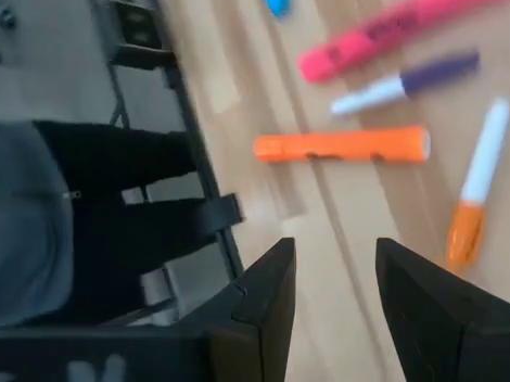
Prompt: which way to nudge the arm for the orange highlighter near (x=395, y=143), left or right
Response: right

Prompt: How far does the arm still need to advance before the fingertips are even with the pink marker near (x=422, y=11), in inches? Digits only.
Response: 3.8

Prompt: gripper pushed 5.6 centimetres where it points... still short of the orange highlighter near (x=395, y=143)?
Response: yes

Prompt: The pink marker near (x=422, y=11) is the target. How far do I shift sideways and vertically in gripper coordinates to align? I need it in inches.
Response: right 1.9; up 3.0

